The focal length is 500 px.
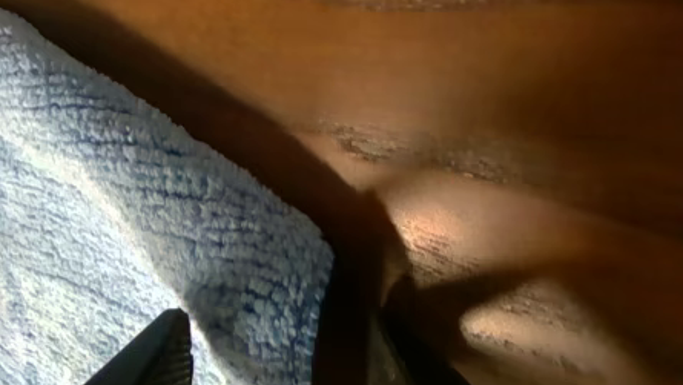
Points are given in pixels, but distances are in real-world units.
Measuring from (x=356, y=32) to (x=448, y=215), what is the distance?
3.5 cm

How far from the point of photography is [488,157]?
0.081m

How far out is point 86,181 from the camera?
4.56 inches

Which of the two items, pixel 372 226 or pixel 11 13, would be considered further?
pixel 11 13

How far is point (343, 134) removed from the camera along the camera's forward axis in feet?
0.303

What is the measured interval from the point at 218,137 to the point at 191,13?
28 millimetres

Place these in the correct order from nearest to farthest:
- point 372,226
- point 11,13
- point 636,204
point 636,204
point 372,226
point 11,13

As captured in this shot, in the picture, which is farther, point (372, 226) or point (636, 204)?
point (372, 226)

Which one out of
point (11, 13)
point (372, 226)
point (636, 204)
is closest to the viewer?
point (636, 204)

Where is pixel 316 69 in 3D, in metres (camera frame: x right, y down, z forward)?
(-0.005, -0.023, 0.091)

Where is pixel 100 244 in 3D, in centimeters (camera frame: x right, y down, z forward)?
(-7.1, 1.6, 14.0)

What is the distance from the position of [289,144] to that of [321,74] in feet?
0.053

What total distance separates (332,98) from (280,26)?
1.7 centimetres

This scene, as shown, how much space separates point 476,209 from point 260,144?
0.045 m

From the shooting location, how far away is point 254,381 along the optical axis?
0.101 metres

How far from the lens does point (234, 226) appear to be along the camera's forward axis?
0.325 ft

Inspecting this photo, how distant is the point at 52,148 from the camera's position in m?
0.118

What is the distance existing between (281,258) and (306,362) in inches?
0.81

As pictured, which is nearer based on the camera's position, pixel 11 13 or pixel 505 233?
pixel 505 233

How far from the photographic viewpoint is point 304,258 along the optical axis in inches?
3.76

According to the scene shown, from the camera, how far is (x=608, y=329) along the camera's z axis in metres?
0.079

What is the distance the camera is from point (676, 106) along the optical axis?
2.64 inches

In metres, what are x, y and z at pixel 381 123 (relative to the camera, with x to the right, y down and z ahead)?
(0.007, -0.012, 0.088)
